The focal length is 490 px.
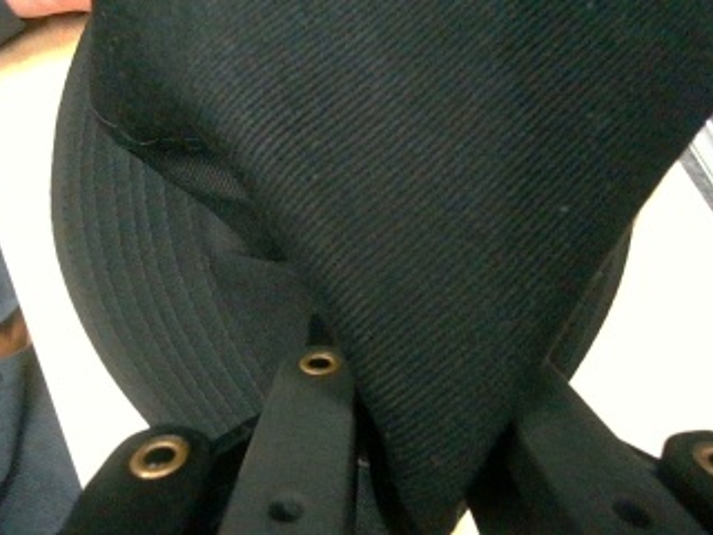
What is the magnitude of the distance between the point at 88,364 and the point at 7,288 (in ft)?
0.370

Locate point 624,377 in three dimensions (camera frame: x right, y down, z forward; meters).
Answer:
(0.230, 0.095, 0.421)

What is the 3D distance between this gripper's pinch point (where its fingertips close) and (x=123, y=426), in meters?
0.362

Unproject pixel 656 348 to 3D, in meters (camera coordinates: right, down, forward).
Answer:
(0.260, 0.071, 0.428)

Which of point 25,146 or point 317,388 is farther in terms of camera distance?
point 25,146

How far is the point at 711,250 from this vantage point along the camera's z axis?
1.472 ft

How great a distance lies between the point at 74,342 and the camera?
40.2 cm

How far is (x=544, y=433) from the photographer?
6.6 centimetres

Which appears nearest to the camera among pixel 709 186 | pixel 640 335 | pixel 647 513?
pixel 647 513

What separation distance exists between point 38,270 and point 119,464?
43.1 cm

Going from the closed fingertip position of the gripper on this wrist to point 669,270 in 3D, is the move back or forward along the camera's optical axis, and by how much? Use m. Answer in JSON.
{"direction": "forward", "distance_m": 0.329}

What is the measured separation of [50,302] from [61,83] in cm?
20.8

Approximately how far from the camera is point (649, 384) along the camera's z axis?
422 millimetres

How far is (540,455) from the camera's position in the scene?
6.2 cm

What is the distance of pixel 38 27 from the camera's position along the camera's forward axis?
45.4cm

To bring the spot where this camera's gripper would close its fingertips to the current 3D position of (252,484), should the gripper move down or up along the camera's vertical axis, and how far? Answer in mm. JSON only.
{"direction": "down", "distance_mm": 19}

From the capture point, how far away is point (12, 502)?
0.409 m

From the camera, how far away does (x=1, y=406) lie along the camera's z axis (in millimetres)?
386

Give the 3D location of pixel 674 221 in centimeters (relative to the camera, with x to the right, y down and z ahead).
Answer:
(29.0, -4.2, 45.1)

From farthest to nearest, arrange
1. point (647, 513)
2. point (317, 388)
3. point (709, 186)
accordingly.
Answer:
1. point (709, 186)
2. point (317, 388)
3. point (647, 513)

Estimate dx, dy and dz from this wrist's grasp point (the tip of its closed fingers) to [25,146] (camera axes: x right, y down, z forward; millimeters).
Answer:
(-310, -118, 320)

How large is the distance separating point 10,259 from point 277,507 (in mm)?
465

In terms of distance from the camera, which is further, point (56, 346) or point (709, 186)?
point (709, 186)

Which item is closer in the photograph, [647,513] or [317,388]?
[647,513]

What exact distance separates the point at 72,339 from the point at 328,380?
0.404 meters

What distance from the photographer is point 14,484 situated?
0.407 m

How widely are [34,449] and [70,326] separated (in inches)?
4.48
